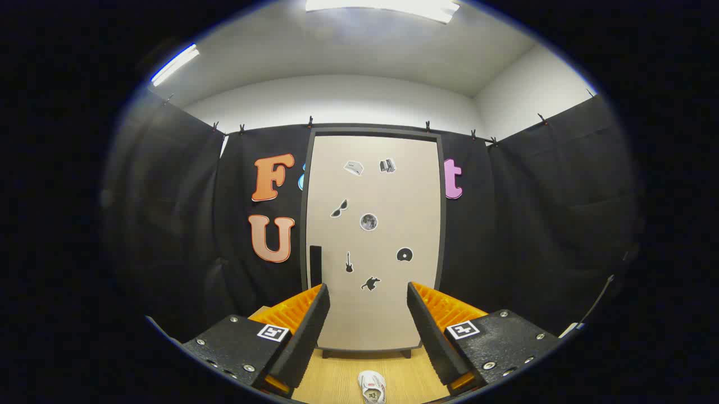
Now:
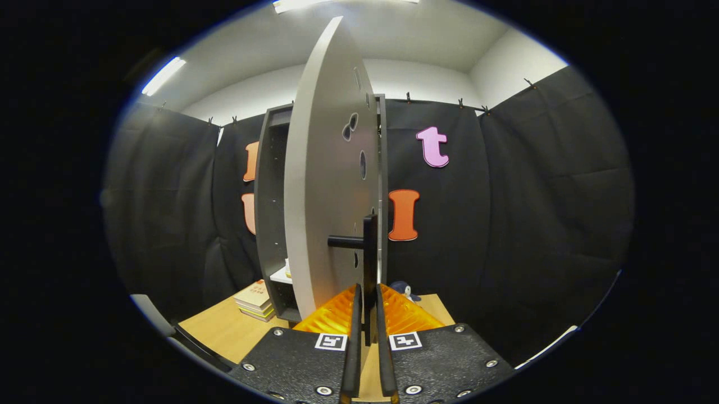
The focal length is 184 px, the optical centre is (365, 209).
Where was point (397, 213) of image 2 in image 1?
hidden
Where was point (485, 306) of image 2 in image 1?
hidden
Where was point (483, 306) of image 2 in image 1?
hidden
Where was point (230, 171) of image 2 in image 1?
[235, 187]
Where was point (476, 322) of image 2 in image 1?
hidden
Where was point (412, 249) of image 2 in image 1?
hidden
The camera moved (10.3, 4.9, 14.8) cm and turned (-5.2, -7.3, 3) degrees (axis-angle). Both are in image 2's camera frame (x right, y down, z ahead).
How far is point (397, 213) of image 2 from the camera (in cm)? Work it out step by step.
In image 1: hidden, so can't triangulate
Depth by eye ~ 94.9 cm
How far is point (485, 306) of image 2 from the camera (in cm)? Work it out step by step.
In image 1: hidden, so can't triangulate
Depth by eye ~ 81.9 cm
